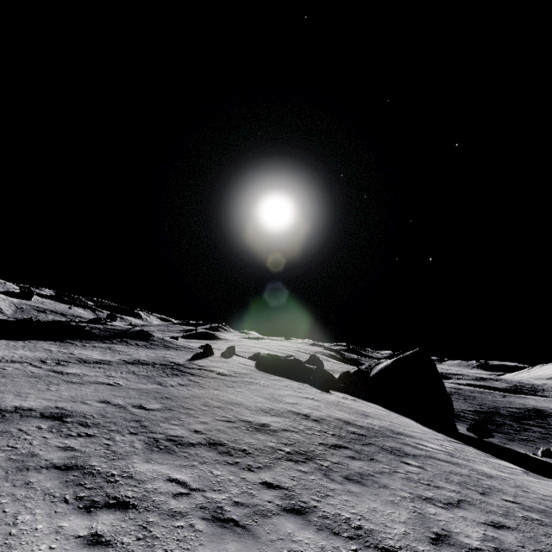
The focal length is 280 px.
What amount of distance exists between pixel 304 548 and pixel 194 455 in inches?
175

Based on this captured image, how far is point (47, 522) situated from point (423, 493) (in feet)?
30.6

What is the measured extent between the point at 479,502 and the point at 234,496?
7.31 metres

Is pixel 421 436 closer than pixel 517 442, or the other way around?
pixel 421 436

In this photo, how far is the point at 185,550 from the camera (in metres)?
4.90

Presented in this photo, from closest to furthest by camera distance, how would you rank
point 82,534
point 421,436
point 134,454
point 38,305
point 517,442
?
point 82,534
point 134,454
point 421,436
point 517,442
point 38,305

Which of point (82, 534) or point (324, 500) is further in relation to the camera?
point (324, 500)

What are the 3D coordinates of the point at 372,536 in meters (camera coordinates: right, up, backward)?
(2.08, -5.63, -5.98)

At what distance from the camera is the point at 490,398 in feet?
194

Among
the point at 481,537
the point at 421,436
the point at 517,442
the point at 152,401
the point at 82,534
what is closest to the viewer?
the point at 82,534

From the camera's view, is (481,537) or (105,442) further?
(105,442)

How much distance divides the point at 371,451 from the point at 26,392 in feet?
49.8

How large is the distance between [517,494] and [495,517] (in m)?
2.71

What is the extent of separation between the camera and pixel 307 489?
7504mm

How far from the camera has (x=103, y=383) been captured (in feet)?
52.0

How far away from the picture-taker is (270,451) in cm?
964

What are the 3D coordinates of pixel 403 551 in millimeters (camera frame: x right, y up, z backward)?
(2596, -5624, -5633)

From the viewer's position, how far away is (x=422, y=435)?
1589 cm

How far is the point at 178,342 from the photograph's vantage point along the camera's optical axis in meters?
43.2

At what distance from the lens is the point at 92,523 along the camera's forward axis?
521 centimetres

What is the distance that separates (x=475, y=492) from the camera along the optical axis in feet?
28.9

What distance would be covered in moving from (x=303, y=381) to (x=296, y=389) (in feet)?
31.9

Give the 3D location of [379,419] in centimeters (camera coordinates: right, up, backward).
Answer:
(656, -914, -1756)
